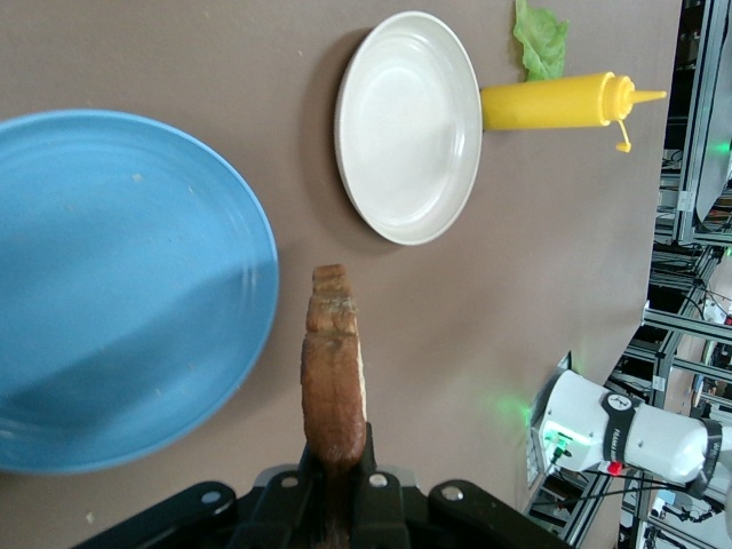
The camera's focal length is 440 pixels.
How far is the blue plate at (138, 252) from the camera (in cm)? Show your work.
Physical size ~ 20.2 cm
Edges: (138, 117), (138, 456)
Size in pixels = 456 - 117 = 339 px
Depth = focal length * physical size / size in pixels = 440 * 20.2 / 339 = 26.2 cm
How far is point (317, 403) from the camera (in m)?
0.131
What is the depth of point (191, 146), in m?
0.273
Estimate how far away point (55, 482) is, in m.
0.266
